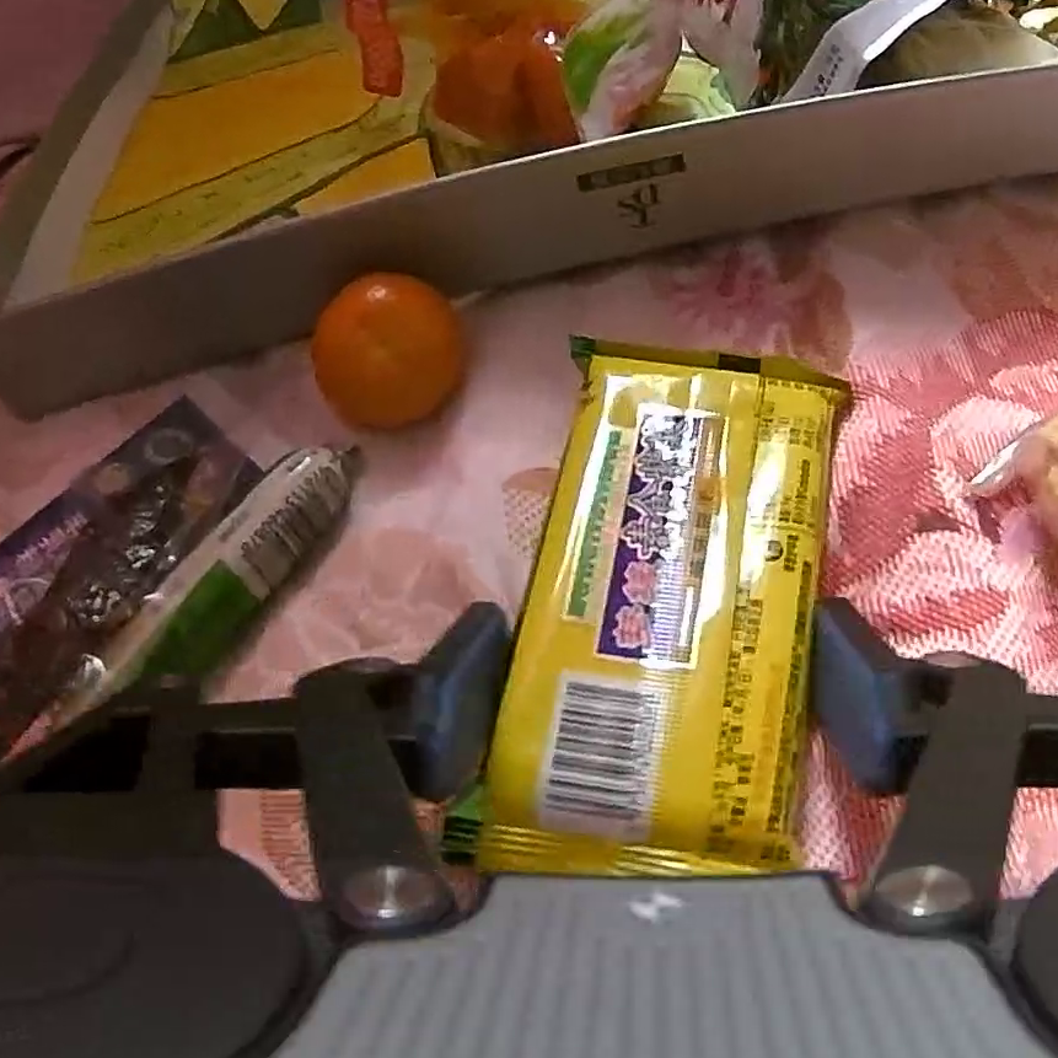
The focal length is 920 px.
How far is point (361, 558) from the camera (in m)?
0.176
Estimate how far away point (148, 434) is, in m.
0.195
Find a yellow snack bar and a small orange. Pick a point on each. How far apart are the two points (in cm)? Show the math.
Yellow snack bar: pixel (649, 731), depth ≈ 13.3 cm
Small orange: pixel (390, 348), depth ≈ 18.6 cm
Gap in the image plane ≈ 8.3 cm
Depth gap = 18.6 - 13.3 = 5.3 cm
Distance = sqrt(gap in the image plane^2 + depth gap^2) = sqrt(8.3^2 + 5.3^2) = 9.8 cm
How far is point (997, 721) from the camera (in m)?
0.084
